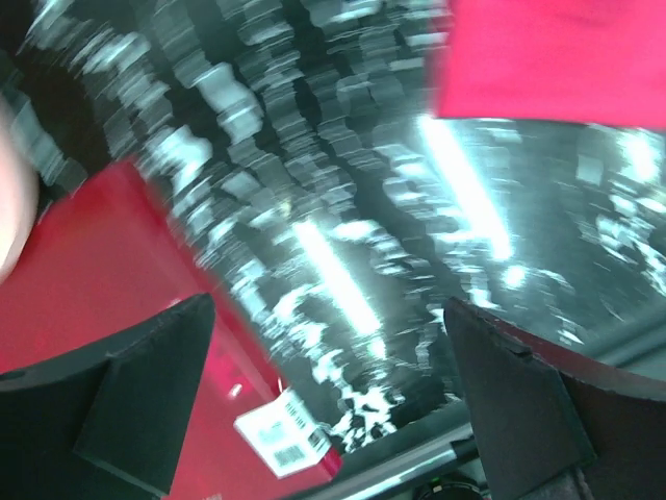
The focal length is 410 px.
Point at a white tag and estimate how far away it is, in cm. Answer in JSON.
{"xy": [281, 429], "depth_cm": 34.6}
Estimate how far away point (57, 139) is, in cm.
29.8
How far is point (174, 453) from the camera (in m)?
0.114
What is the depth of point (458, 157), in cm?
29.4
